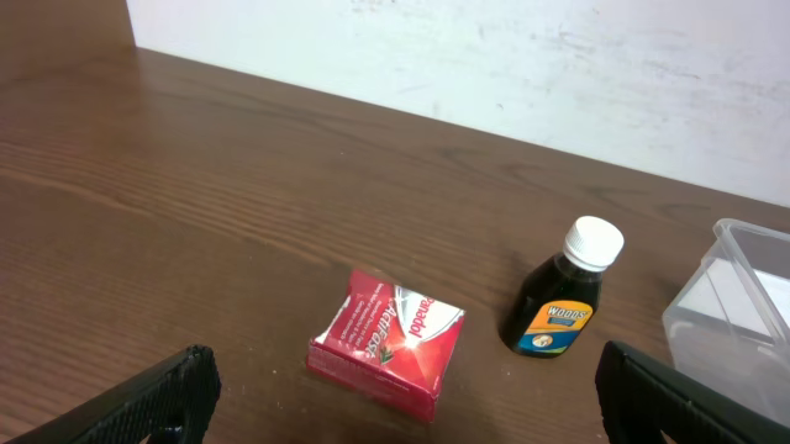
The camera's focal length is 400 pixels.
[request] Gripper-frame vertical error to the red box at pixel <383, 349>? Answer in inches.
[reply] down by 4.1 inches
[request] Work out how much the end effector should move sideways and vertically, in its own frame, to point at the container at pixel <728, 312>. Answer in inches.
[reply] right by 8.9 inches; down by 4.0 inches
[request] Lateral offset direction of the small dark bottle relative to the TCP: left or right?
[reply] right
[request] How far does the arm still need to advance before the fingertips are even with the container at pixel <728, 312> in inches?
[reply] 5.7 inches
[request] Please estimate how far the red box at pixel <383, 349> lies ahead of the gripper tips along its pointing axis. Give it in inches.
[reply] 4.5 inches
